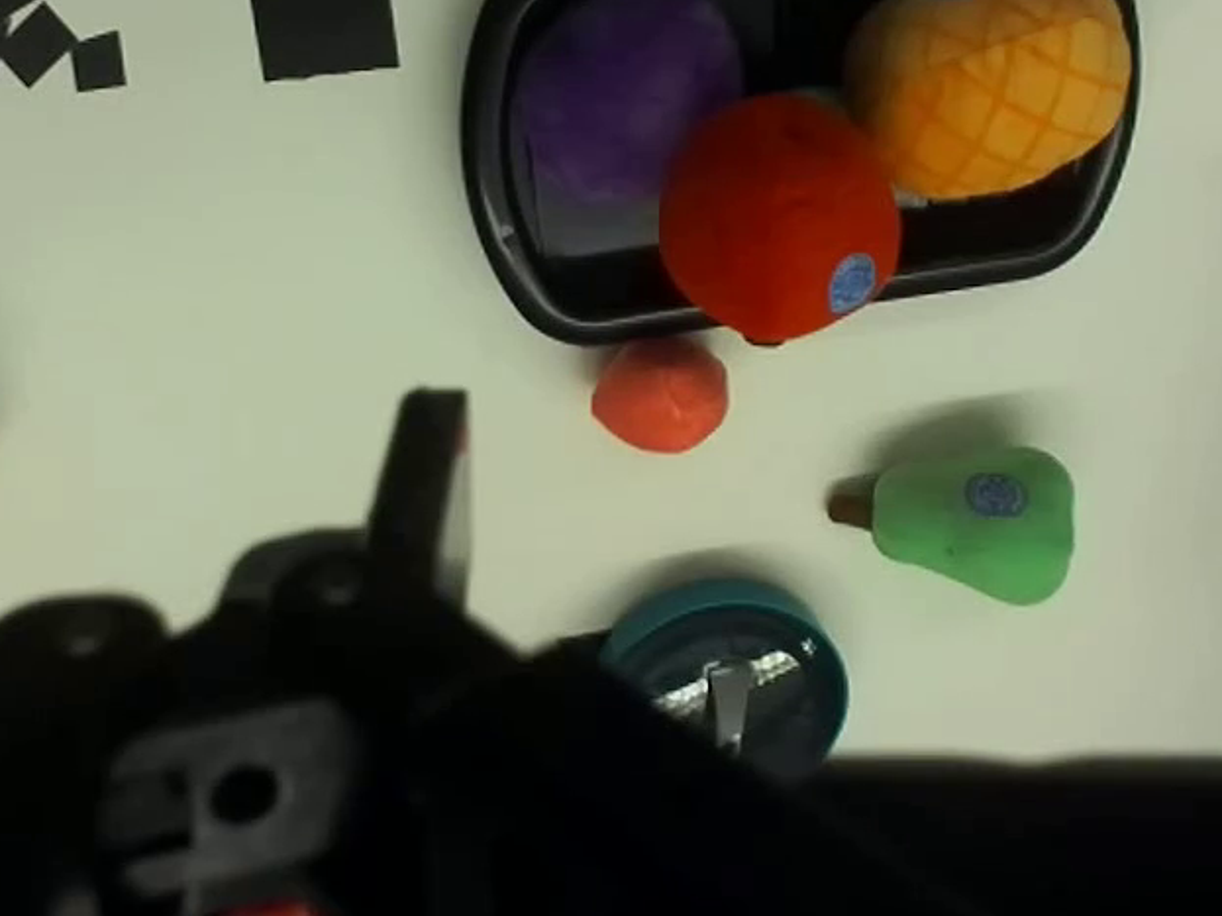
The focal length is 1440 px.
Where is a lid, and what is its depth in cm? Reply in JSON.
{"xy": [785, 695], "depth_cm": 63.4}
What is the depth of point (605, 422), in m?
0.57
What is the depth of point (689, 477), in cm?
61.8
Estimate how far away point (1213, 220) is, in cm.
60.3
